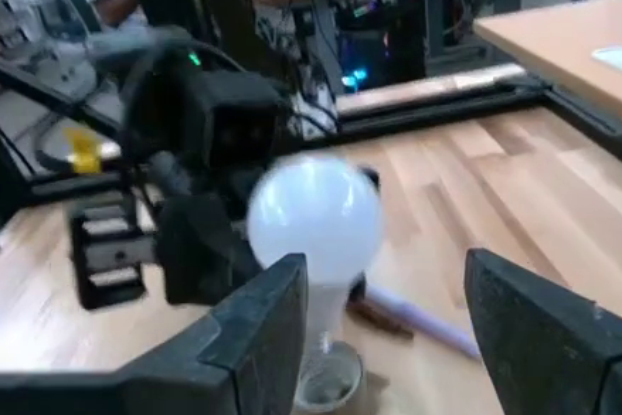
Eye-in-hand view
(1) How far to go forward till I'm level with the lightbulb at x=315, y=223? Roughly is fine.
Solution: Roughly 8 centimetres
